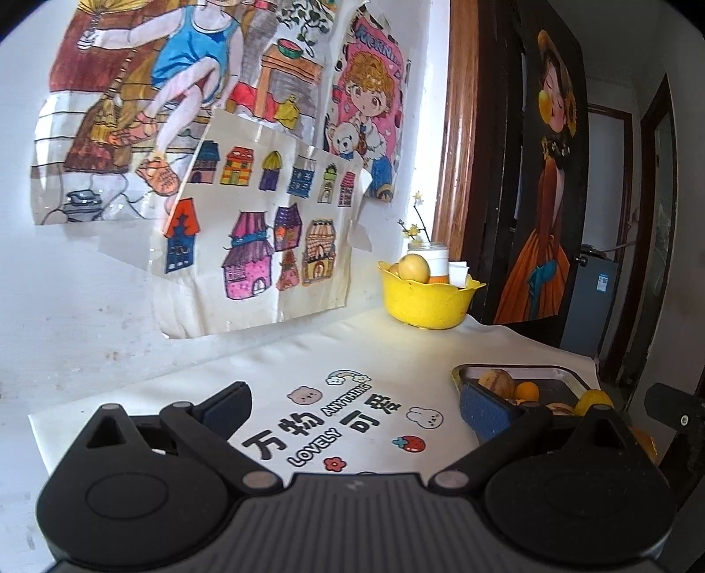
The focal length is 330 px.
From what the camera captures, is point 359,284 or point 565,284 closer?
point 359,284

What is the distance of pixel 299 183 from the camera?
0.433m

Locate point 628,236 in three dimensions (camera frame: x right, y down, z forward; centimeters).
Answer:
(199.2, -50.8, 171.7)

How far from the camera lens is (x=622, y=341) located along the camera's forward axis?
1781 millimetres

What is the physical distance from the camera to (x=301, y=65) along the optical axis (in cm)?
36.6

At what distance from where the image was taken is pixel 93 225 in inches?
8.84

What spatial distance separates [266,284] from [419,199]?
445 millimetres

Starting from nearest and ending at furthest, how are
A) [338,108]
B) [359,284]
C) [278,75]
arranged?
[278,75]
[338,108]
[359,284]

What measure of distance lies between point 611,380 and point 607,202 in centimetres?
131.7

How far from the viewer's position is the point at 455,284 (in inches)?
25.19

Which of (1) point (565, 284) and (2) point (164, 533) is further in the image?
(1) point (565, 284)

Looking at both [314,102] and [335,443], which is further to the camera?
[314,102]

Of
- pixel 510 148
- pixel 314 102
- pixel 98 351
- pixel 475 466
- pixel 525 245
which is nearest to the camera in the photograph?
pixel 475 466

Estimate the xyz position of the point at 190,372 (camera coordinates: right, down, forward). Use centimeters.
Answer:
(-19.3, 7.7, 34.3)

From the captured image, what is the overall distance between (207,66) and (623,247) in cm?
259.7

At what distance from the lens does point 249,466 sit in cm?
6.4

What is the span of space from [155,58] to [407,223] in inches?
23.03

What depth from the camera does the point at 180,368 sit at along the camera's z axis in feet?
1.121

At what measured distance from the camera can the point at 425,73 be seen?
0.639 meters

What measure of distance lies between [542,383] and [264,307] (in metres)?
0.412

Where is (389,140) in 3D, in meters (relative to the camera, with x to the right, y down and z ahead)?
(0.068, -0.337, 0.600)

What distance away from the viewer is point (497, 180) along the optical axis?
82.2 cm

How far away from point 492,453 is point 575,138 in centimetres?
157.6
